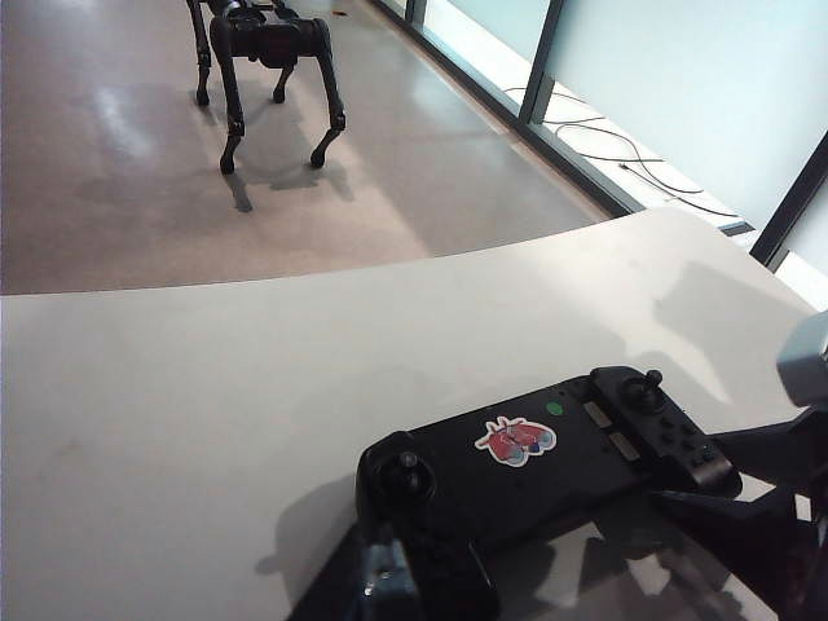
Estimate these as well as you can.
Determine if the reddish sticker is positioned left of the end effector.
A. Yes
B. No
B
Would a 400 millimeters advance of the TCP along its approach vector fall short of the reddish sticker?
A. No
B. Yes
A
